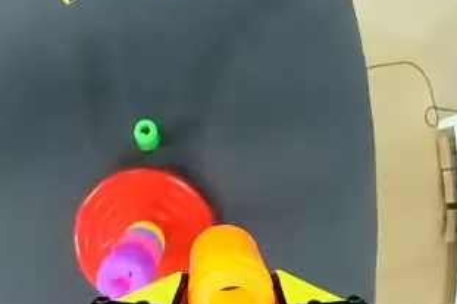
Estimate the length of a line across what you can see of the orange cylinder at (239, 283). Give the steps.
Actual span ≈ 2.8 cm
Edges: (188, 283), (271, 283)
Apparent span = 271 - 188 = 83 px
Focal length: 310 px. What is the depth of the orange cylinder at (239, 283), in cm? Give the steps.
Depth = focal length × actual span / apparent span = 310 × 2.8 / 83 = 10.5 cm
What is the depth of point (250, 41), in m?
0.416
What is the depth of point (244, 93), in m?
0.404
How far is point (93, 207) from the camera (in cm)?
32.5
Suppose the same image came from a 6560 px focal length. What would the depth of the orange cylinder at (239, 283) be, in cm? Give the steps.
Depth = focal length × actual span / apparent span = 6560 × 2.8 / 83 = 221.3 cm
